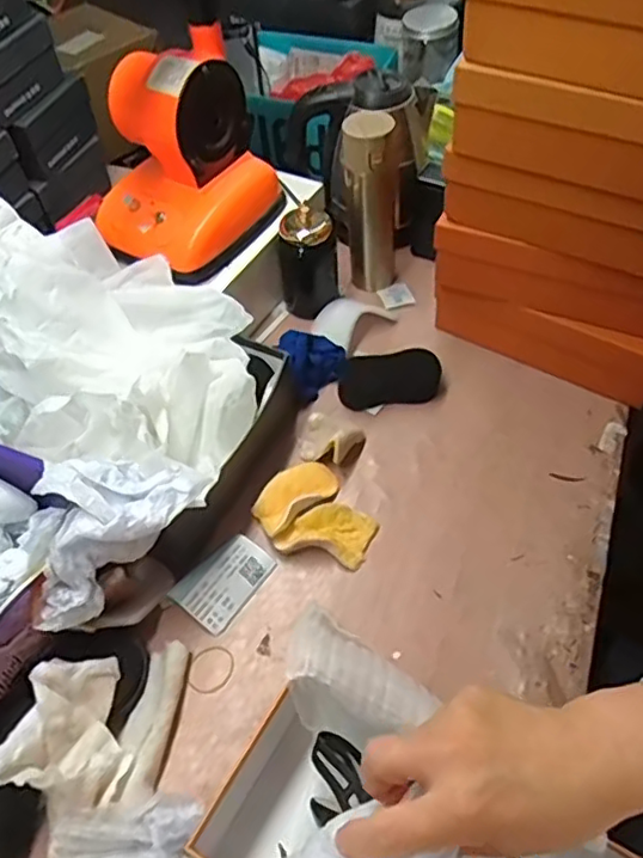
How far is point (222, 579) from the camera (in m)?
0.706
